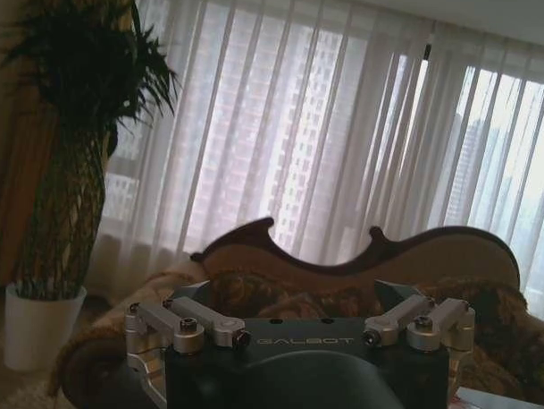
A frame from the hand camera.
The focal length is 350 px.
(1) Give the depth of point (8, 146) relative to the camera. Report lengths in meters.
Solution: 2.201 meters
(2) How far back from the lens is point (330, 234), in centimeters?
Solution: 239.7 centimeters
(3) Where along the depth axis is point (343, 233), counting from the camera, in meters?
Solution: 2.400 meters
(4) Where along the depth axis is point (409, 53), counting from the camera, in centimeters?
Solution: 234.9 centimeters
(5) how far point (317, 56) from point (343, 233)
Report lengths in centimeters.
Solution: 119.2 centimeters
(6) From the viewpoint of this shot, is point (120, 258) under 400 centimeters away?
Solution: Yes
